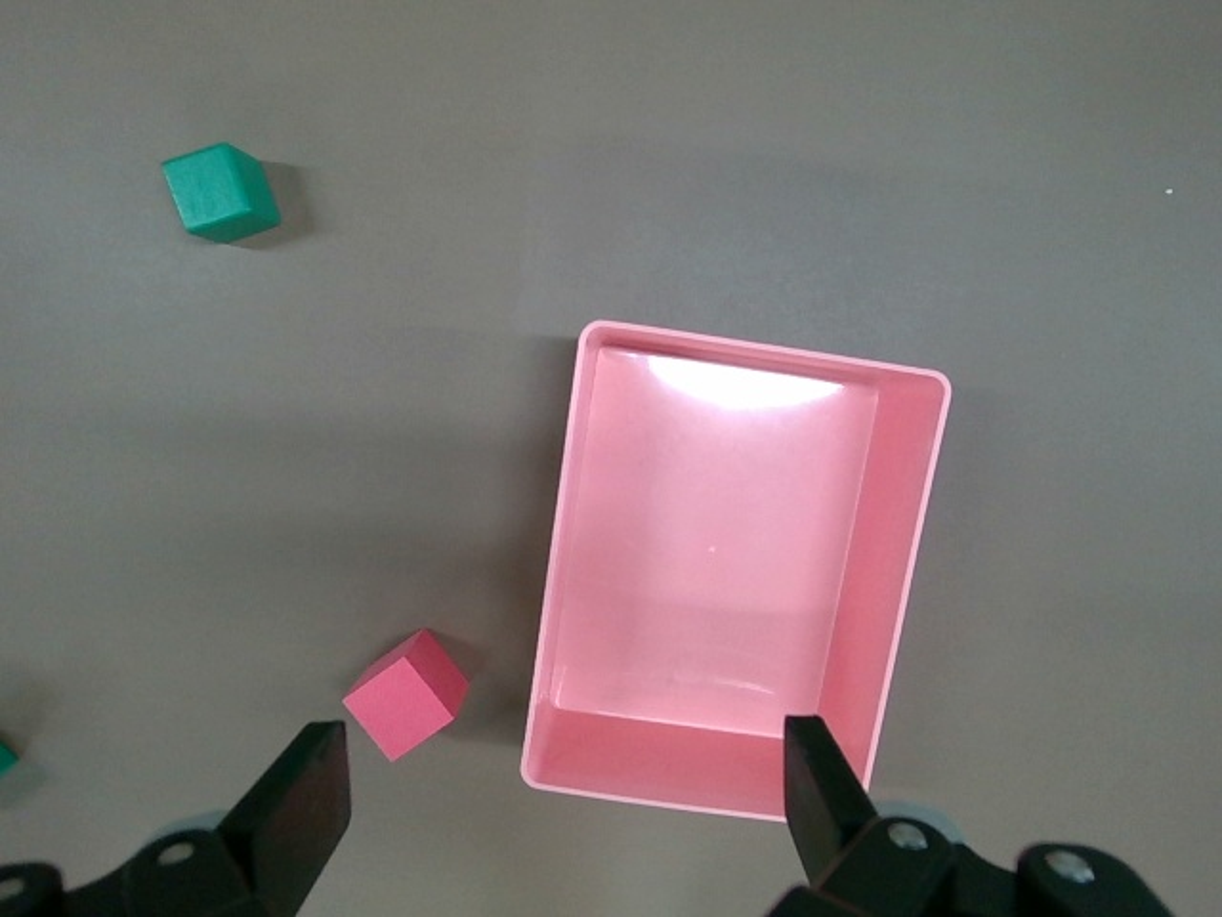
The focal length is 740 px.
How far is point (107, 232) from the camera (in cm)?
55.2
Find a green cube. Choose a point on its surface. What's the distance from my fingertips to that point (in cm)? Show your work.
Where the fingertips would meet: pixel (566, 730), depth ~ 16.4 cm
Green cube: pixel (218, 182), depth ~ 50.0 cm
Ahead = object depth - fingertip depth = 50.0 - 16.4 = 33.6 cm
Right of the fingertips ~ -26.0 cm
Down from the fingertips ~ -25.0 cm
Total distance = sqrt(ahead**2 + right**2 + down**2) = sqrt(33.6**2 + (-26.0)**2 + (-25.0)**2) = 49.3 cm
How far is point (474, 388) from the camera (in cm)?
56.9
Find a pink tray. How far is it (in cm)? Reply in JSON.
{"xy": [745, 482], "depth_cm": 57.6}
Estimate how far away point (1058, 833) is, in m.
0.62
